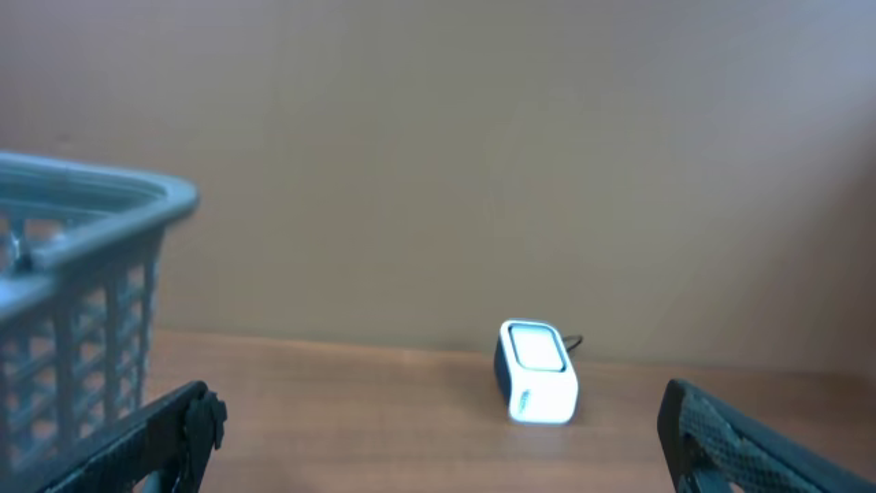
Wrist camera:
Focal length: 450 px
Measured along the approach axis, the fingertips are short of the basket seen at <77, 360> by 9.9 centimeters.
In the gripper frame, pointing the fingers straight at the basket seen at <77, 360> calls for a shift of 17.8 centimeters to the left and 7.4 centimeters down.
